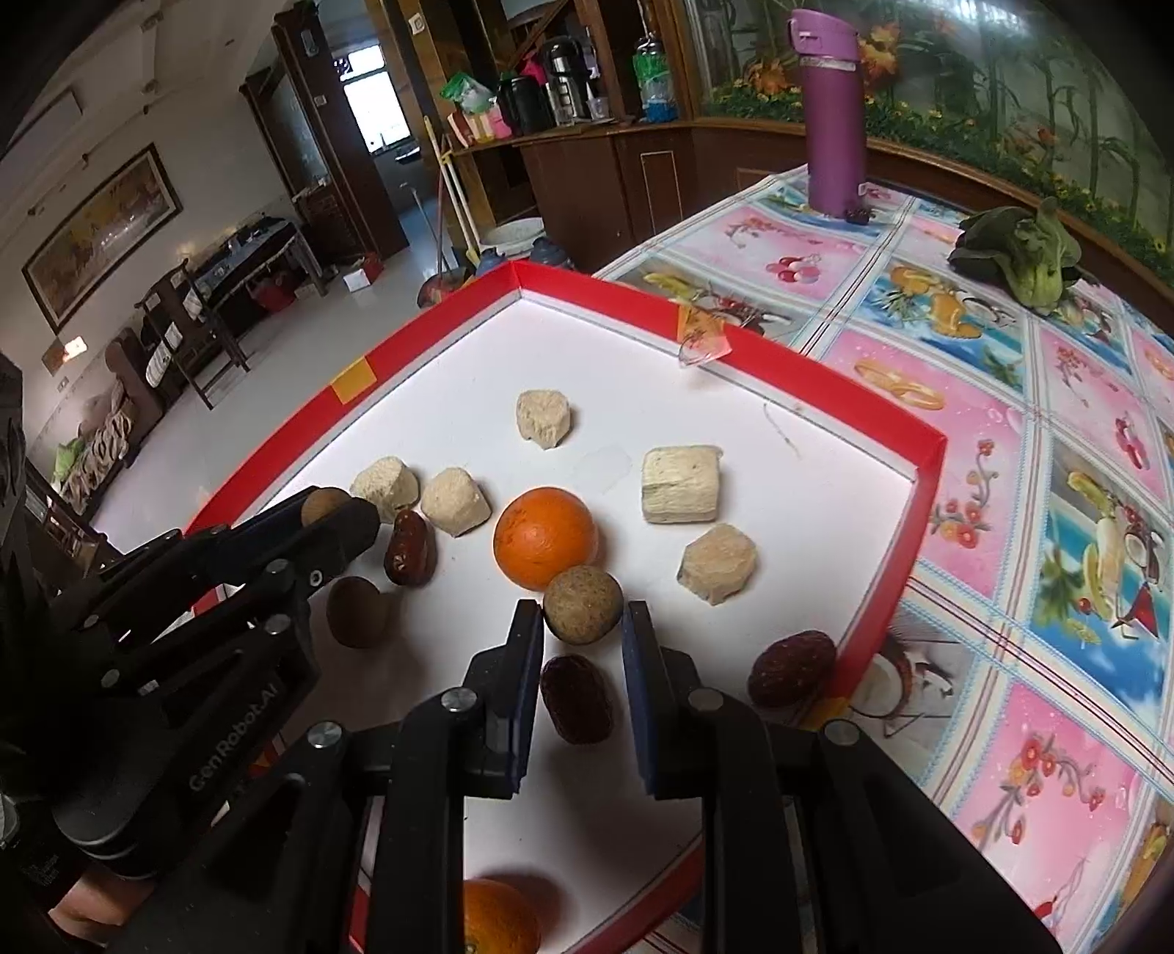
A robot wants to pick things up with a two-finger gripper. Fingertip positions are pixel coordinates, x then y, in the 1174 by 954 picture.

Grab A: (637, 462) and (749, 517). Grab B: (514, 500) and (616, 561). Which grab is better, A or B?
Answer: A

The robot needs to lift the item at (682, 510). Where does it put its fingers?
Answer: [[618, 510], [745, 495]]

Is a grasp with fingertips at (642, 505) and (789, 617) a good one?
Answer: No

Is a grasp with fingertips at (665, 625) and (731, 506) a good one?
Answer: No

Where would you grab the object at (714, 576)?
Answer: [[648, 591], [775, 545]]

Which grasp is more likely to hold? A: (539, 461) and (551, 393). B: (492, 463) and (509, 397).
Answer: A

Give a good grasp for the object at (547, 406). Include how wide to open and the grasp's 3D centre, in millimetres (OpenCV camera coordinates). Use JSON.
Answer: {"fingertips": [[497, 441], [597, 410]], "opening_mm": 44, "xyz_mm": [-15, -30, 188]}

